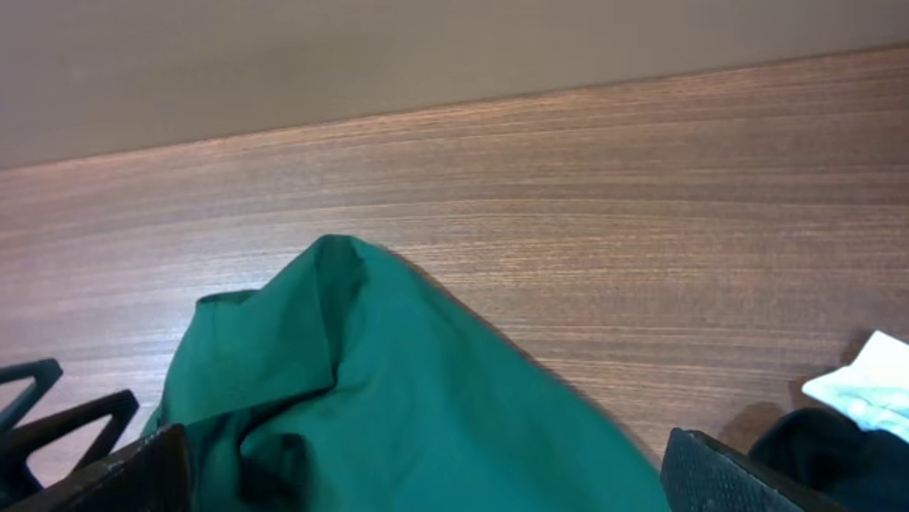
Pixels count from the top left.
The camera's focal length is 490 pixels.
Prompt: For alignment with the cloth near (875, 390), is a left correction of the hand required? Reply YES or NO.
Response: NO

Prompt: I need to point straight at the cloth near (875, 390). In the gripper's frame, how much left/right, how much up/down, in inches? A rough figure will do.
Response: right by 10 / down by 4

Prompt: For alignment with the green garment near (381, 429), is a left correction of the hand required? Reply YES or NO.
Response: YES

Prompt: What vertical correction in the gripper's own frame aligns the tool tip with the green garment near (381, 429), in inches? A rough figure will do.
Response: down by 7

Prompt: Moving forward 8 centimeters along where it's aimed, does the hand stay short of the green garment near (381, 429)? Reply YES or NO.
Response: YES

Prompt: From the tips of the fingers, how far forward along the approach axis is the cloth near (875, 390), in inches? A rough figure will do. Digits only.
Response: 6

